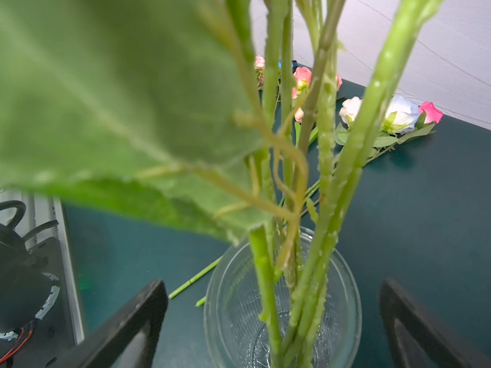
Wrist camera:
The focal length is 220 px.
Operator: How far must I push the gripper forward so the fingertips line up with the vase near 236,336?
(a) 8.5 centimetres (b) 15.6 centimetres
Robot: a
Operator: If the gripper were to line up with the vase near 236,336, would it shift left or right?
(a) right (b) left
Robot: b
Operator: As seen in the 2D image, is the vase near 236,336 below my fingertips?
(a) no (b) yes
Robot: b
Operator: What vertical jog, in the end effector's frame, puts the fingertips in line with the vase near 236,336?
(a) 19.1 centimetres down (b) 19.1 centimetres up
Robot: a
